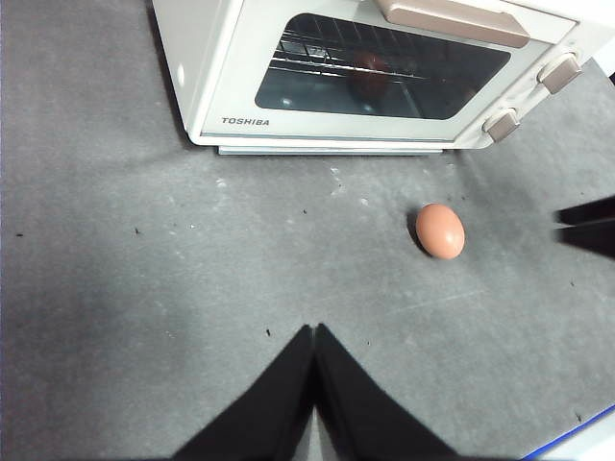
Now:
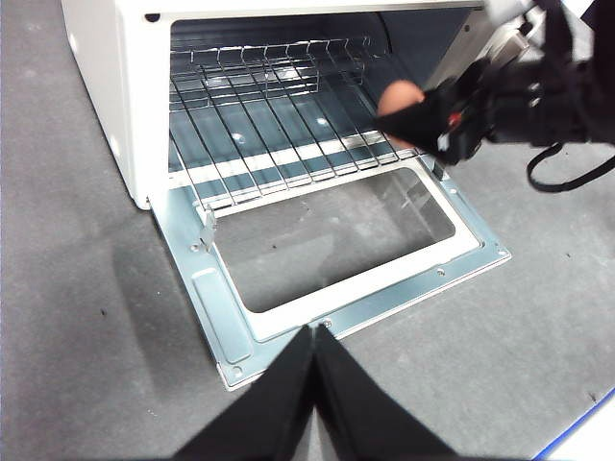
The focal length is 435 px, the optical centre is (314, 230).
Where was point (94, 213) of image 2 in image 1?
[142, 139]
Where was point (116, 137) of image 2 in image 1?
[185, 67]
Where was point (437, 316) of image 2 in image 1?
[447, 310]
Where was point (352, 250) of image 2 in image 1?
[376, 231]
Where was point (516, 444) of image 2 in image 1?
[504, 443]
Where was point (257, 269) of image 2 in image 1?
[286, 227]
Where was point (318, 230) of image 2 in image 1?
[347, 206]
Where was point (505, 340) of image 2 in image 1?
[506, 347]
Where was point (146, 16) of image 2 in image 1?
out of view
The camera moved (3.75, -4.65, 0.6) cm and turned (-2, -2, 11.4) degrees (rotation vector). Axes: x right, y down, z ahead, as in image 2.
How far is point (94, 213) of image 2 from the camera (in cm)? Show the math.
In image 1: (142, 139)
Lens distortion: small
Corrected for the turn = (142, 139) rotated by (2, 2, -11.4) degrees = (142, 159)
Disparity in y = 159 - 213 = -54 px
Pixels from centre = 159 - 230 = -71 px
Depth = (focal length · move down - pixels from centre · move ahead) / disparity = (435 · (-4.65) - (-71) · 0.6) / (-54) = (-2022.75 - (-42.6)) / (-54) = -1980.15 / (-54) = 36.7 cm
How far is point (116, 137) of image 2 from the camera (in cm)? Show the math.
In image 1: (185, 67)
Lens distortion: small
Corrected for the turn = (185, 67) rotated by (2, 2, -11.4) degrees = (169, 79)
Disparity in y = 79 - 137 = -58 px
Pixels from centre = 79 - 230 = -151 px
Depth = (focal length · move down - pixels from centre · move ahead) / disparity = (435 · (-4.65) - (-151) · 0.6) / (-58) = (-2022.75 - (-90.6)) / (-58) = -1932.15 / (-58) = 33.3 cm
